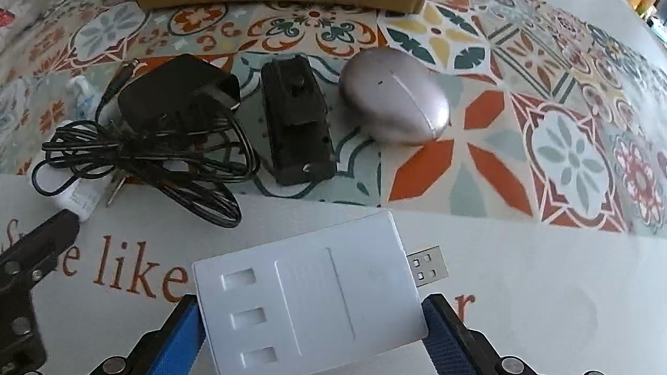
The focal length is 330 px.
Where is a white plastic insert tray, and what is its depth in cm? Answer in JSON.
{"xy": [303, 305], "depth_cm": 10.6}
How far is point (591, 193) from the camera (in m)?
0.156
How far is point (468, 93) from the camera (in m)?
0.181
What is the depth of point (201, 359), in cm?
12.5
